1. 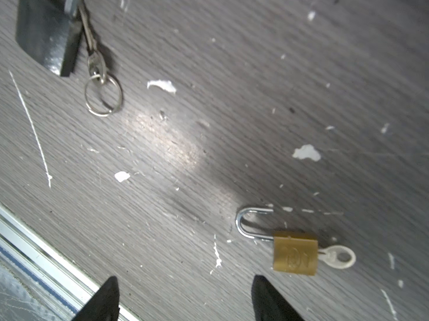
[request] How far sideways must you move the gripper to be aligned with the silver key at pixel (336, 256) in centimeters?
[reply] 7.9 right
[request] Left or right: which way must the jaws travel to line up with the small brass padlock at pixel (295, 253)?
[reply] right
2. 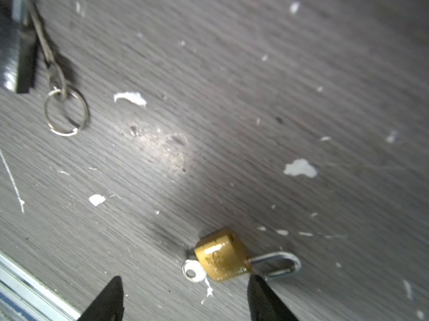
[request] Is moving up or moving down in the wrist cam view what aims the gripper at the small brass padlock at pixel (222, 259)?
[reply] up
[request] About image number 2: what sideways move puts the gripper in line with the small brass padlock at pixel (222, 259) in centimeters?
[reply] 1.8 right
